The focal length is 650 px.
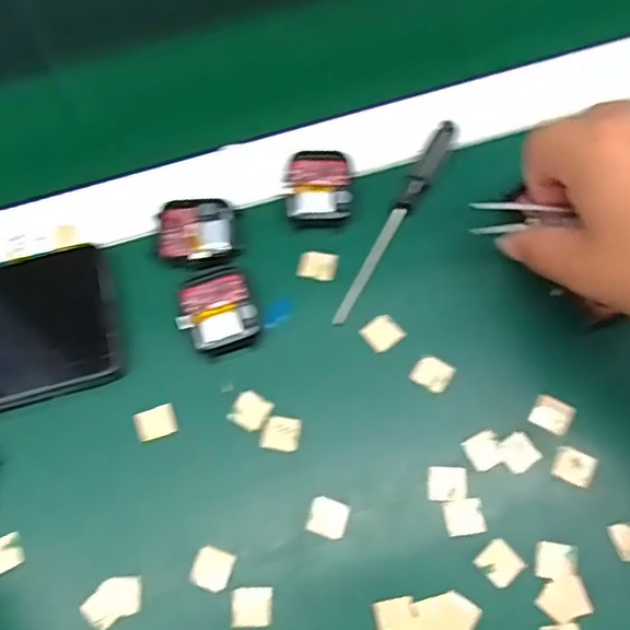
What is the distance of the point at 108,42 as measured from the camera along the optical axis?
889 mm

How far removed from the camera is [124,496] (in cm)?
31.0

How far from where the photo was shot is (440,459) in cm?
31.0

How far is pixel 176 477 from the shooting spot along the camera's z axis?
0.314 meters

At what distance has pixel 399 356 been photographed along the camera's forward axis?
1.087 feet

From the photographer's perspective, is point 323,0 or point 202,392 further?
point 323,0

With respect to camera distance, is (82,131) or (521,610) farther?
(82,131)

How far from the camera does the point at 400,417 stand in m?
0.318

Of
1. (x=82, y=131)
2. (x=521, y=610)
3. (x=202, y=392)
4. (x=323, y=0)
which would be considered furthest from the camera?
(x=323, y=0)

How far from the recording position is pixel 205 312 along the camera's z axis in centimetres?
33.5

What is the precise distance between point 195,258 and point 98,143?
62.2cm

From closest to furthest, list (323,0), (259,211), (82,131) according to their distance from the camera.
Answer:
(259,211)
(82,131)
(323,0)

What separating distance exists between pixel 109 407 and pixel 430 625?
181mm

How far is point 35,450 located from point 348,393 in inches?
6.12

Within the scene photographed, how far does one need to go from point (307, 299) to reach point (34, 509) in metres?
0.168

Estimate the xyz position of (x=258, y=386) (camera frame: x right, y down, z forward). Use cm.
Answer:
(-2.8, 3.6, 32.8)

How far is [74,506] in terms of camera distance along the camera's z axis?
30.9 centimetres

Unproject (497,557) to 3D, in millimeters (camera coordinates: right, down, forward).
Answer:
(82, 109, 293)

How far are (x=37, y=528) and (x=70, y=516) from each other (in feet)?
0.053

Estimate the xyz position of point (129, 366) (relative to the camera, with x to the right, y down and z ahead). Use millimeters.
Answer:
(-94, 26, 330)

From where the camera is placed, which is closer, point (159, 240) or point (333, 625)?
point (333, 625)

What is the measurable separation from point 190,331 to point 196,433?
0.169 feet

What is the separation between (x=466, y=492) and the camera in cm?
30.5
